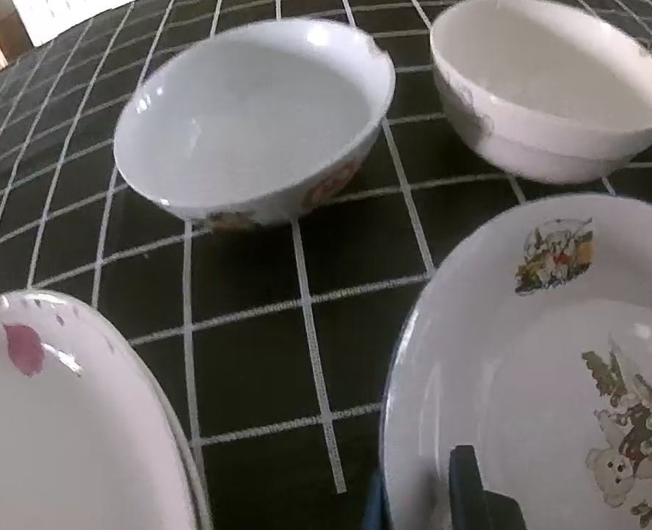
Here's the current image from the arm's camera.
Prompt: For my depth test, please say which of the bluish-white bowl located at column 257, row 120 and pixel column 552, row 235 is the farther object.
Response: the bluish-white bowl located at column 257, row 120

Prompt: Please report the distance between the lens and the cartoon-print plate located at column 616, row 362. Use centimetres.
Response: 14.1 centimetres

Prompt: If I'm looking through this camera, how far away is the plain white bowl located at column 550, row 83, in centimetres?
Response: 20.1 centimetres

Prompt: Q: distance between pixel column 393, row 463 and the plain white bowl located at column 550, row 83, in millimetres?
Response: 201 millimetres

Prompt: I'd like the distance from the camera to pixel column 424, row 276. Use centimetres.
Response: 17.6 centimetres

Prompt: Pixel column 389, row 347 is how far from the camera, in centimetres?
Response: 16.2 centimetres

